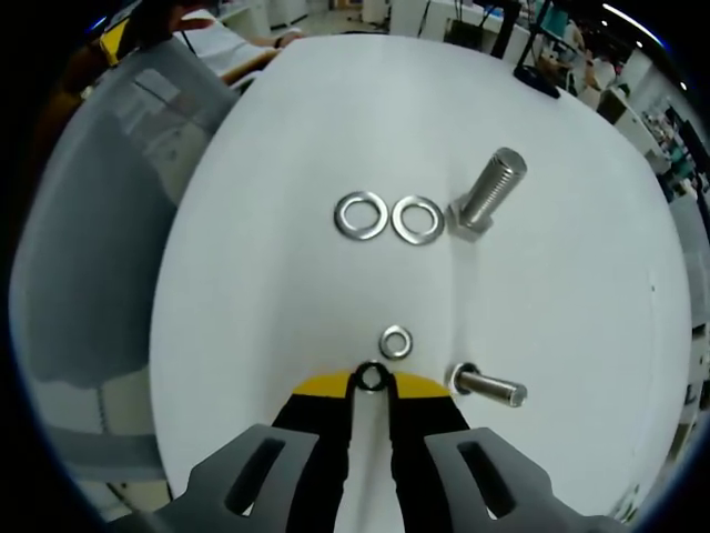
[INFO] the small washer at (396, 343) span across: 2 cm.
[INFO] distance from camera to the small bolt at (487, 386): 8 cm.
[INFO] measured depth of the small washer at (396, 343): 13 cm.
